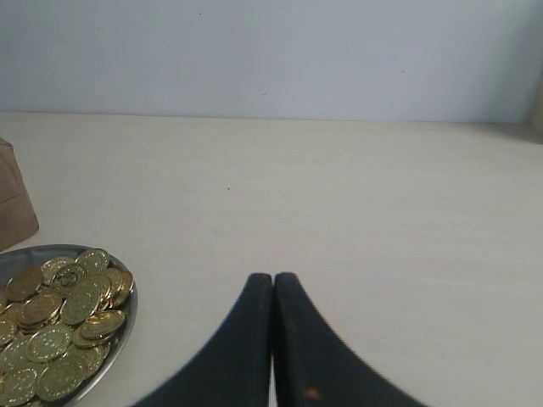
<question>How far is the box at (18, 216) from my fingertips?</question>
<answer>approx. 0.397 meters</answer>
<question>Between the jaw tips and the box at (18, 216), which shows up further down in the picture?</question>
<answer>the jaw tips</answer>
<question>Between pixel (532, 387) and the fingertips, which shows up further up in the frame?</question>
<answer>the fingertips</answer>
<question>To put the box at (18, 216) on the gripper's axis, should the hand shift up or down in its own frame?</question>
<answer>down</answer>
